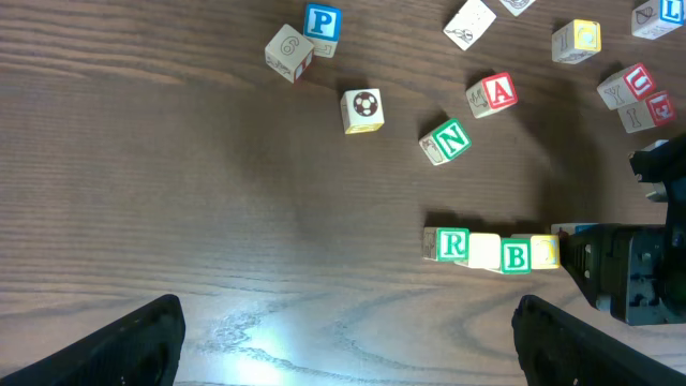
**how much further forward from the fingertips to the pale block at (360, 102)
I need it in centimeters.**
22.7 centimeters.

**Along the approach vector, what's the offset from the TCP to the cube at (577, 41)? I need it in centimeters.**
29.7 centimeters.

**Is the gripper lined up with the pale block at (360, 102) to within 4 centimeters?**
Yes.

**The cube at (577, 41) left of the gripper?**
No.

